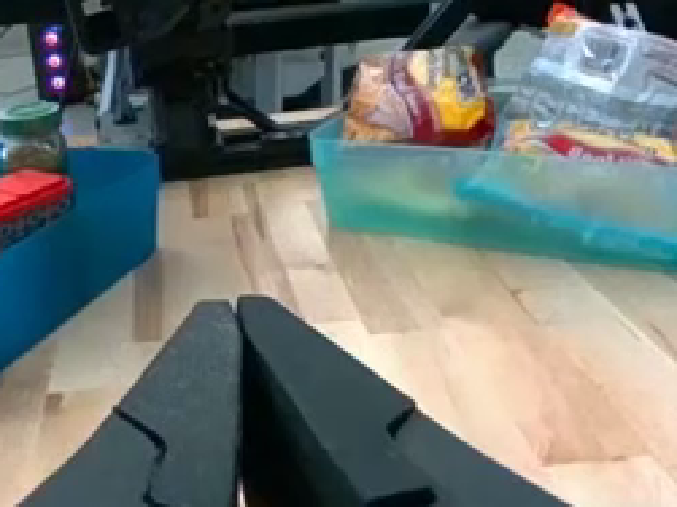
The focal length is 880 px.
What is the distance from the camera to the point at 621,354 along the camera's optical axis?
0.472 meters

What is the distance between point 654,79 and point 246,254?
0.306 metres

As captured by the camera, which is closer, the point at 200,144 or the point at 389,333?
the point at 389,333

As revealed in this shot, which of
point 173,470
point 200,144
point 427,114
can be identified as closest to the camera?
point 173,470

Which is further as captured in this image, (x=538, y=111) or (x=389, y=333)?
(x=538, y=111)

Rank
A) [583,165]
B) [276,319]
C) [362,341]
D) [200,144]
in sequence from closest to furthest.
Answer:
[276,319] < [362,341] < [583,165] < [200,144]

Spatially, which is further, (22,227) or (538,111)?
(538,111)

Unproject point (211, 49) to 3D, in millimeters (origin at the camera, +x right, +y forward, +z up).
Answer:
(-106, 712, 169)

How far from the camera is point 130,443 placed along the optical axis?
68mm

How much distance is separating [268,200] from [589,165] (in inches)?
9.65

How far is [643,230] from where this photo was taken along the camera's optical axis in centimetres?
55.4

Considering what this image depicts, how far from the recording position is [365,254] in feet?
1.959

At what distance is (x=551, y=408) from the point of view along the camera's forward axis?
1.397 ft

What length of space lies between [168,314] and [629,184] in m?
0.280

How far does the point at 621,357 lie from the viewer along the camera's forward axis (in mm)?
469

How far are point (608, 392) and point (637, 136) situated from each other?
0.244m

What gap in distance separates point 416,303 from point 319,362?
0.448m

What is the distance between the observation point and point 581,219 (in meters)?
0.567

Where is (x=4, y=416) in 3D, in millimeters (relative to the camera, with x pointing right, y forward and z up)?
(-169, 426, -84)

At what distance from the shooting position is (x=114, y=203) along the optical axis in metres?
0.554

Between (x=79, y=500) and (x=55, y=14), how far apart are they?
121.7 cm

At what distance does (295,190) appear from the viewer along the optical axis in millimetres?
718

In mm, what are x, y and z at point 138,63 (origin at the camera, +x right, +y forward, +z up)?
(-166, 704, 158)
